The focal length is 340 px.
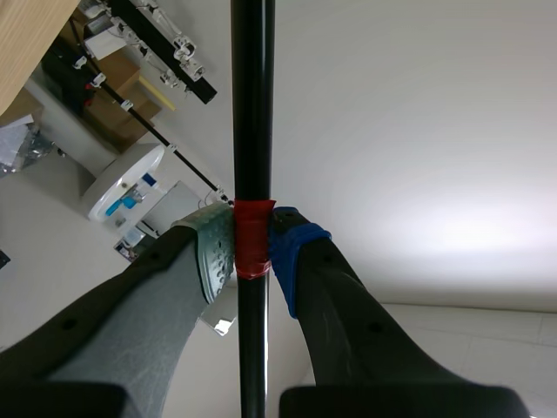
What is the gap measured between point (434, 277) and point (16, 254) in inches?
90.72

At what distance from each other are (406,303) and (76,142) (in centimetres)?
228.8

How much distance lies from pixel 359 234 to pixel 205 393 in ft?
4.82

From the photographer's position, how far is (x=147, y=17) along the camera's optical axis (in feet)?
4.82

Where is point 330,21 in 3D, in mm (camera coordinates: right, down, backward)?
(159, -638, -1160)

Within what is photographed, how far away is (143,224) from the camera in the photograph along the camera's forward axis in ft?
7.06

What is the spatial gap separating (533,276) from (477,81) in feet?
3.35

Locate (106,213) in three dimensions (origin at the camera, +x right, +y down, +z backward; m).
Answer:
(-1.059, 0.040, -2.019)

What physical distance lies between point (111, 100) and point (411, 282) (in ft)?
6.89

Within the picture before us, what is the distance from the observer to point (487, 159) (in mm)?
1241

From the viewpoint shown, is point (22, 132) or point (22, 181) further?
point (22, 181)

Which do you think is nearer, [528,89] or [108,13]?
[528,89]

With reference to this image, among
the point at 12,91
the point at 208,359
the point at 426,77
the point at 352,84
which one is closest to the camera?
the point at 12,91

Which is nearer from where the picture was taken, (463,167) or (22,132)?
(463,167)

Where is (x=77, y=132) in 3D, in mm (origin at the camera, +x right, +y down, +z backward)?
(-1121, -404, -1833)

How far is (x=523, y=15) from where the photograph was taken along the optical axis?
88.6 centimetres

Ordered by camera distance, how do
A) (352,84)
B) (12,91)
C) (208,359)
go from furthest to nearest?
(208,359) > (352,84) > (12,91)

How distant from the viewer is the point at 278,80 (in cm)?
147.2

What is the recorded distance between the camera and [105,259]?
2.03m

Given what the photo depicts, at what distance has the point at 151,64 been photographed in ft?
5.45

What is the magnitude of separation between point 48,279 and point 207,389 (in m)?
1.21

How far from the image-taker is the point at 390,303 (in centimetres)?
247.0

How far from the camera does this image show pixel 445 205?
1.51 metres
